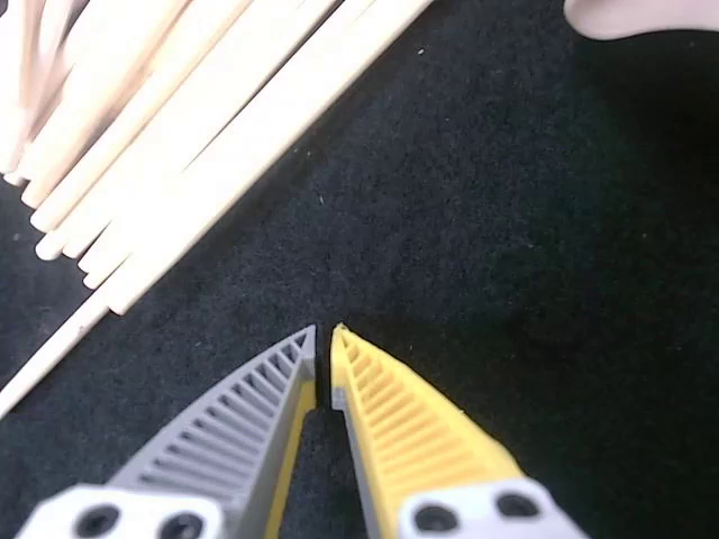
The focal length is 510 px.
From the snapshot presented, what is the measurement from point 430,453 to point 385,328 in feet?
0.17

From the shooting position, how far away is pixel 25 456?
14.1cm

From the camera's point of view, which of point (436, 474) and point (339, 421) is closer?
point (436, 474)

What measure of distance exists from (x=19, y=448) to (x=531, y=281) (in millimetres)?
146

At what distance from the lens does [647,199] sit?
133 mm

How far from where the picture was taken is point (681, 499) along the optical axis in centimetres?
12.8

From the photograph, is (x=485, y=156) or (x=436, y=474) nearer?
(x=436, y=474)

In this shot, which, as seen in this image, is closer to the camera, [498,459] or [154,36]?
[498,459]

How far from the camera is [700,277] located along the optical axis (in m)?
0.13

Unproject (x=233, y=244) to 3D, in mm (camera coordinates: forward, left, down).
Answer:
(140, 31, -5)

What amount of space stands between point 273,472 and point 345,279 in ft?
0.19

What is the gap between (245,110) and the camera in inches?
5.39

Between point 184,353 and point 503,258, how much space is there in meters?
0.09

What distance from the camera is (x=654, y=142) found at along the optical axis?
5.25 inches

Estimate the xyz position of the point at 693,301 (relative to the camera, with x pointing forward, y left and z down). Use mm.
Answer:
(130, -88, 10)

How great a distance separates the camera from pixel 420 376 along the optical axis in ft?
0.44

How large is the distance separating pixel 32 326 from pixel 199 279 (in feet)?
0.16

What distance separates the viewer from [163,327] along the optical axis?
0.460 feet

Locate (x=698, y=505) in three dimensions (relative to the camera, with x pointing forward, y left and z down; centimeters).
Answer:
(12.7, -8.8, 6.1)

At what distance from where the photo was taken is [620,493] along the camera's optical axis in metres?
0.13
